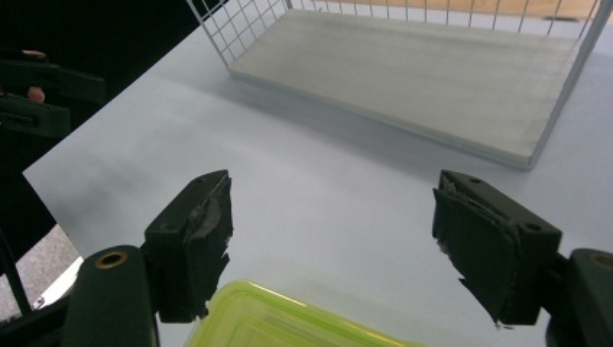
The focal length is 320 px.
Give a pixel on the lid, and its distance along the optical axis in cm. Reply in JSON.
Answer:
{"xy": [275, 318], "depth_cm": 23.8}

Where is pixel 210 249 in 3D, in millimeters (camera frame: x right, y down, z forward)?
(-24, 19, 79)

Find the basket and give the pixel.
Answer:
[239,28]

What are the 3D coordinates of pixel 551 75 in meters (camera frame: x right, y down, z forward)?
(0.224, -0.089, 0.284)

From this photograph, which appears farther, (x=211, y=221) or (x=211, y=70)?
(x=211, y=70)

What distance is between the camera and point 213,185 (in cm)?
8.8

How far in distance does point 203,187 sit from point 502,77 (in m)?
0.32

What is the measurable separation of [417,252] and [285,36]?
1.165 feet

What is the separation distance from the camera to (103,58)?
1.08 meters

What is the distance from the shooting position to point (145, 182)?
38.8 cm

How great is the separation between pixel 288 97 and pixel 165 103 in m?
0.21

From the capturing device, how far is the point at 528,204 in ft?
0.79

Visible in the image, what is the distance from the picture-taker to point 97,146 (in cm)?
46.3

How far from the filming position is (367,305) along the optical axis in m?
0.23

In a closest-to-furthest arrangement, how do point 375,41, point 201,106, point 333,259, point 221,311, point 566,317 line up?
point 566,317 < point 221,311 < point 333,259 < point 375,41 < point 201,106

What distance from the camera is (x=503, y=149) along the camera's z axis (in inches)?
10.08

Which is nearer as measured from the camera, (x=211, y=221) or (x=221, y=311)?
(x=211, y=221)

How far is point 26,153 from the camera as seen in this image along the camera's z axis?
1.01 m

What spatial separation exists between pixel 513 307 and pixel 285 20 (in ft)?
1.63
